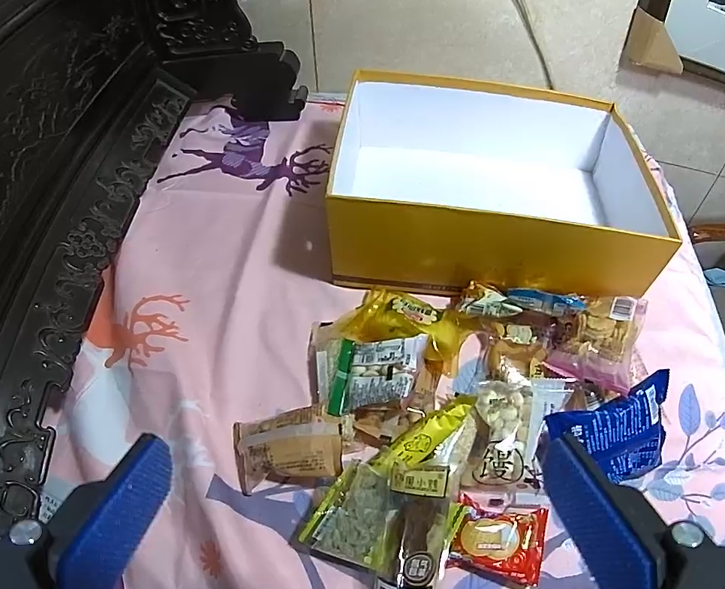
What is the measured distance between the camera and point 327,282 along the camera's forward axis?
18.15 inches

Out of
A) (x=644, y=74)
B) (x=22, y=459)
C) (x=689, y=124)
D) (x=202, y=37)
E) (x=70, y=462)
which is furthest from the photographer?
(x=689, y=124)

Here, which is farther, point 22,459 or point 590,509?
point 22,459

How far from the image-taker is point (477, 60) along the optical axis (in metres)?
0.609

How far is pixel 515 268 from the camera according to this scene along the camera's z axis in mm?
401

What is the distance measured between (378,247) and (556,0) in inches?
18.23

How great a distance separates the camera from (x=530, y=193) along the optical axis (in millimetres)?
532

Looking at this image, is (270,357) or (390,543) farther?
(270,357)

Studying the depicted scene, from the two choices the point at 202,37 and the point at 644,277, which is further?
the point at 202,37

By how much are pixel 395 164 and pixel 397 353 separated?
288 mm

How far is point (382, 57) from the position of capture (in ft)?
2.035

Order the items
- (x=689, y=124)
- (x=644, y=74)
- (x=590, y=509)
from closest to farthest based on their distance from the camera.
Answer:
(x=590, y=509) < (x=644, y=74) < (x=689, y=124)

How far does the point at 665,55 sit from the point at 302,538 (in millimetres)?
735

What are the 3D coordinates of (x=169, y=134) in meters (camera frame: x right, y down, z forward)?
(-0.242, -0.202, 0.520)

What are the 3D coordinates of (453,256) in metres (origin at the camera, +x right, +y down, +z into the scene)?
(0.080, -0.033, 0.398)

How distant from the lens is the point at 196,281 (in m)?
0.464

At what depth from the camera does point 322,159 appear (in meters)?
0.574

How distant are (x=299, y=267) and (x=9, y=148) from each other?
312 mm

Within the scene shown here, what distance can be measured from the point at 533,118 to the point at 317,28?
12.97 inches

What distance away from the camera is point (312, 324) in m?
0.434

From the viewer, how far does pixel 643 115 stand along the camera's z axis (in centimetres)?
63.6

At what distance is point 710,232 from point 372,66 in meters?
0.684

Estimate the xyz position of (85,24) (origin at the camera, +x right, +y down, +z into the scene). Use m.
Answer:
(-0.294, -0.292, 0.366)
